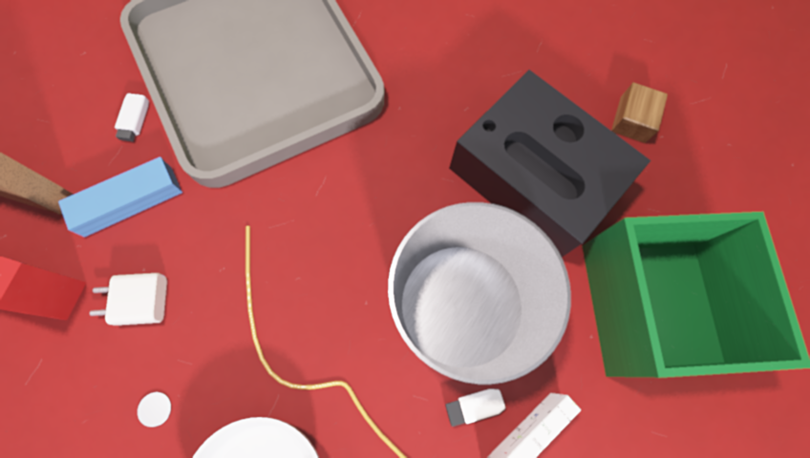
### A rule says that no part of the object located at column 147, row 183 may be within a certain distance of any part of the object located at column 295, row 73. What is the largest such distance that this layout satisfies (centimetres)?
1.2 cm

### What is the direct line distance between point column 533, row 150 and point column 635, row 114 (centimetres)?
11.6 cm

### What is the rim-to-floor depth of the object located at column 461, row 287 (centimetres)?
8.2 cm

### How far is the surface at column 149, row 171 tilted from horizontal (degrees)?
0 degrees

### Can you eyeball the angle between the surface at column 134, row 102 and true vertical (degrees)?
89 degrees

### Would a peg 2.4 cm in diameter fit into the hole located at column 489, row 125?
no

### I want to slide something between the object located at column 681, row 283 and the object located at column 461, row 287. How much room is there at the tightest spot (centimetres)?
5.5 cm

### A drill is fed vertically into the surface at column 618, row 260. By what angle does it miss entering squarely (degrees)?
90 degrees

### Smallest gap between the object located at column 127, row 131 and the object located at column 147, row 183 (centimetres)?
4.0 cm

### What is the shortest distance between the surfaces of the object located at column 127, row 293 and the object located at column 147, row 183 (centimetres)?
5.3 cm

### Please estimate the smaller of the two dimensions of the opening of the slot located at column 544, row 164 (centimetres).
2.7 cm

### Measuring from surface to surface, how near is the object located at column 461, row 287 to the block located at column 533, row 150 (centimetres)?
3.3 cm

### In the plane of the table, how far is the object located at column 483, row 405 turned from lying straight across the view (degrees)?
15 degrees

